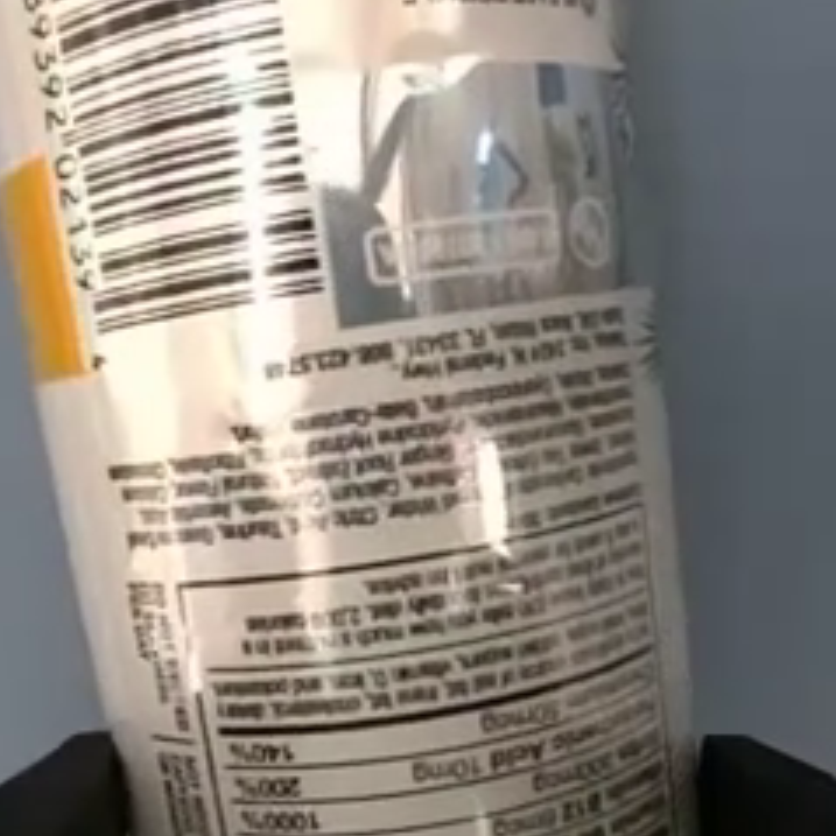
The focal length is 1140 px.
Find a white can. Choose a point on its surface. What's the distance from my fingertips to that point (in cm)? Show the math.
Where the fingertips would meet: pixel (415, 789), depth: about 11.0 cm
White can: pixel (313, 127), depth: about 7.3 cm
Ahead = object depth - fingertip depth = 7.3 - 11.0 = -3.7 cm
Right of the fingertips: about -1.0 cm
Down from the fingertips: about -4.9 cm
Straight-line distance = sqrt(ahead^2 + right^2 + down^2) = sqrt((-3.7)^2 + (-1.0)^2 + (-4.9)^2) = 6.2 cm
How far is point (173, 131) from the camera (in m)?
0.076
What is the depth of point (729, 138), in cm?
10.7
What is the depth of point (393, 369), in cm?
7.7
